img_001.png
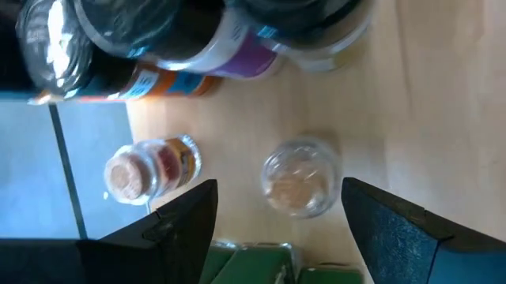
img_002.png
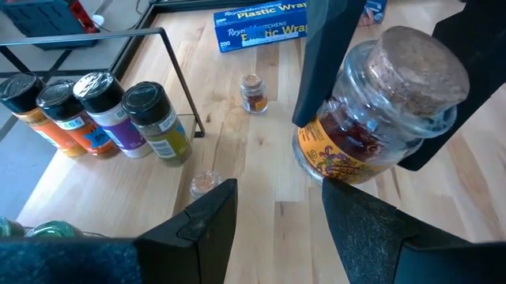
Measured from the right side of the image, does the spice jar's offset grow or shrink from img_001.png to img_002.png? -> shrink
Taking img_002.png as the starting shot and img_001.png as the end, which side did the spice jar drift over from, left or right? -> right
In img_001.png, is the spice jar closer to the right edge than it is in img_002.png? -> no
